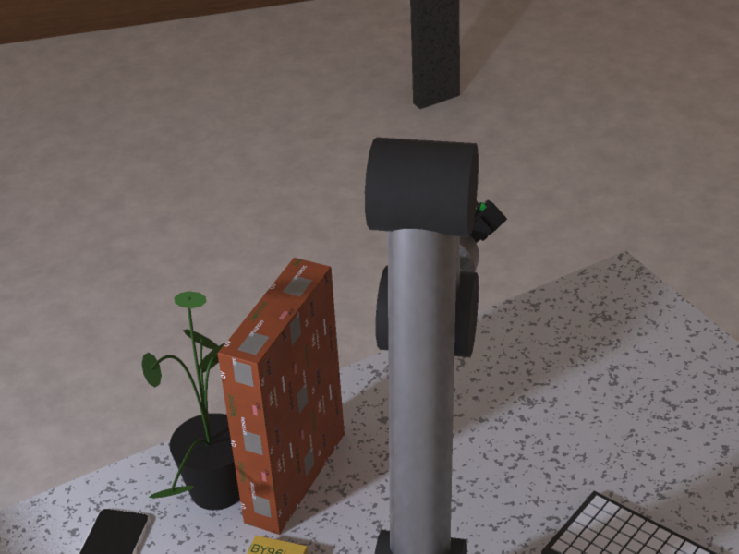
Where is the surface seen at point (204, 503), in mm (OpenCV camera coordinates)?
(-224, 308, 1801)

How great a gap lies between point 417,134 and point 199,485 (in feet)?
7.315

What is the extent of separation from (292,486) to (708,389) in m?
0.639

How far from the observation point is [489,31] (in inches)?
170.05

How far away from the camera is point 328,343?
1.773m

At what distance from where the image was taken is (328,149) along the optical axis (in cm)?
381.5

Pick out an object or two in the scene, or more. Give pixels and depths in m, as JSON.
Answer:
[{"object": "box", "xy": [284, 393], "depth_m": 1.674}]

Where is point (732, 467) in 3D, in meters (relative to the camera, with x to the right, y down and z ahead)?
(0.500, 0.263, 1.829)

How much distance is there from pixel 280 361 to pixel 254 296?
1673mm

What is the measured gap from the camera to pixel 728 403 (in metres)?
1.926

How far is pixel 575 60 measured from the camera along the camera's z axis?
4149mm

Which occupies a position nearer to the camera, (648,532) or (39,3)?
(648,532)

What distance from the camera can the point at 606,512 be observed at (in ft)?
5.754

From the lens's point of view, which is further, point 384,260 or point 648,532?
point 384,260

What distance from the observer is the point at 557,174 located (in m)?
3.661

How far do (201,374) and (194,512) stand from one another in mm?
211

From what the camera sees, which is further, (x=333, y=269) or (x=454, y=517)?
(x=333, y=269)

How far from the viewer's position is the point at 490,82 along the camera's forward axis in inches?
160.09
